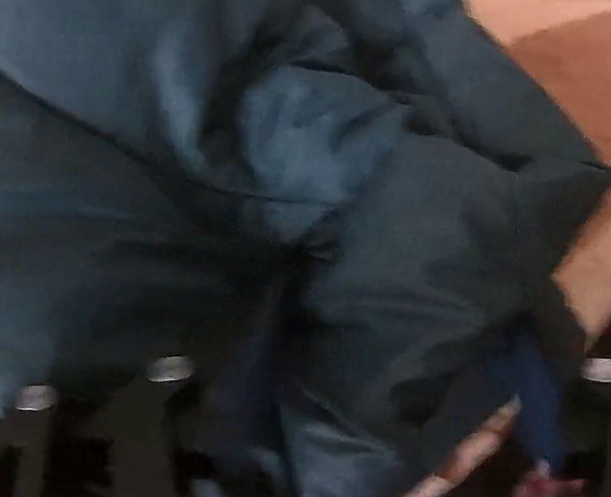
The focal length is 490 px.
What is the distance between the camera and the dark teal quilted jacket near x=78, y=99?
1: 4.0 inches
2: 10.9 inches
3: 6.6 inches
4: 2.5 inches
1
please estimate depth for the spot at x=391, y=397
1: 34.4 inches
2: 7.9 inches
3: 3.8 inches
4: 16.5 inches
3
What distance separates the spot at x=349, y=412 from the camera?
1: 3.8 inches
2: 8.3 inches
1
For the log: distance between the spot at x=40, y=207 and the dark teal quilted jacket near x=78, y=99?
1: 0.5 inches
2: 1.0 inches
2
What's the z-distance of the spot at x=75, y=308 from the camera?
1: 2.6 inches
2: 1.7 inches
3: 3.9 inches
3
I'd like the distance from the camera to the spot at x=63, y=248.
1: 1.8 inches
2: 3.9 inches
2
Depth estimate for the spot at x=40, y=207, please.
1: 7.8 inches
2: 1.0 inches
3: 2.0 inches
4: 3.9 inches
4
